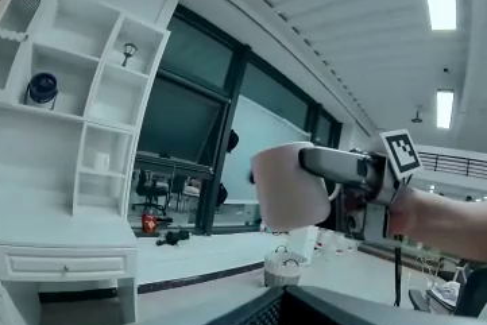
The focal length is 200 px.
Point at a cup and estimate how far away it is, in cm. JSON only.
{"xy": [293, 184], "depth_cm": 22.0}
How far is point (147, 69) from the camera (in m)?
1.05
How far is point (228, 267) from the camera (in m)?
2.09
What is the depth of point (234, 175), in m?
2.39
